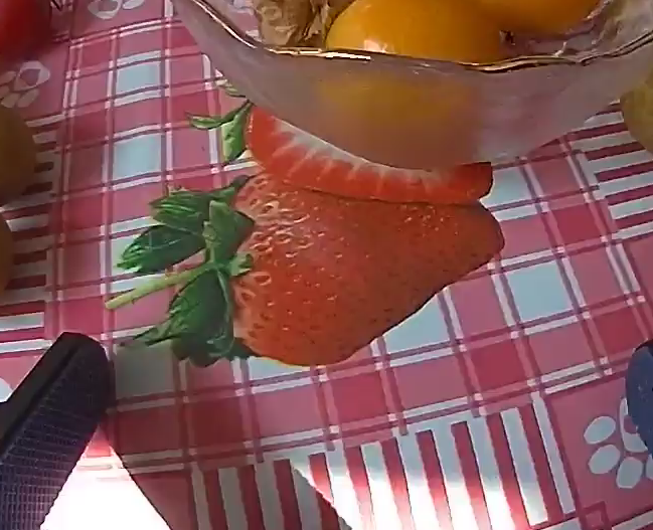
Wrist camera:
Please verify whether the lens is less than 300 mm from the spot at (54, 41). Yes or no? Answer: yes
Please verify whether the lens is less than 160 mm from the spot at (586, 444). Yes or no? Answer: yes
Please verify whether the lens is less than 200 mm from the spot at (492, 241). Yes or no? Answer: yes
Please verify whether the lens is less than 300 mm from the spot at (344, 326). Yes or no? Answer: yes
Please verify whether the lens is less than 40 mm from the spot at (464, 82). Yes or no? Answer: no
